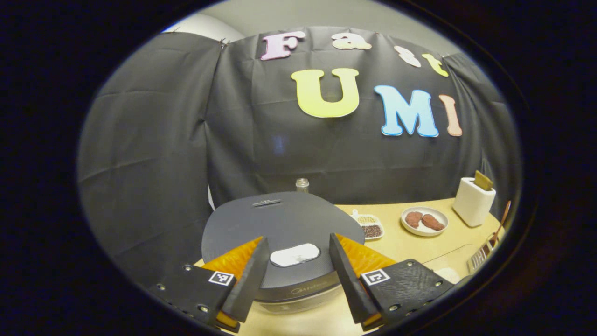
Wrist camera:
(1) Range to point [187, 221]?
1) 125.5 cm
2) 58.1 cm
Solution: 2
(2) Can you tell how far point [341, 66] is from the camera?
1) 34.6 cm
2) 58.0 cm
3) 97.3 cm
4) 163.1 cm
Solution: 2
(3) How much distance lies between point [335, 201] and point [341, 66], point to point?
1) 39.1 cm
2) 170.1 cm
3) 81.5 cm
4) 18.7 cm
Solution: 3
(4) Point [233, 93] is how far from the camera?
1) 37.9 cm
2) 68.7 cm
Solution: 2
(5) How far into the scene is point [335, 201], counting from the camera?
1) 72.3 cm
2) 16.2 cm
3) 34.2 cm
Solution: 1
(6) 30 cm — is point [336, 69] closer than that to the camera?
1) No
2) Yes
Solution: 1
